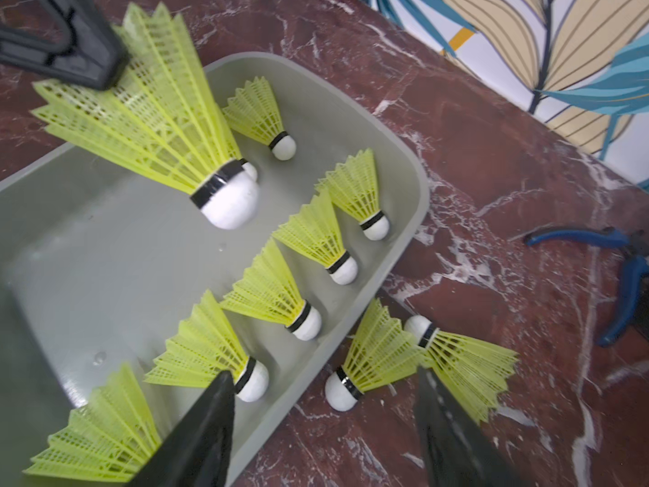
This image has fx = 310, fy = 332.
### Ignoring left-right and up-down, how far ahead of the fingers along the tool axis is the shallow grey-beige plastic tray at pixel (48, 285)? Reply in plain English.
Still 13.9 centimetres.

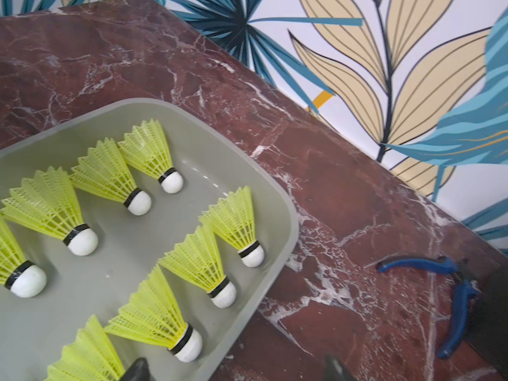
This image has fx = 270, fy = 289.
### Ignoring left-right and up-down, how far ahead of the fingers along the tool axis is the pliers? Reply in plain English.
Still 23.0 centimetres.

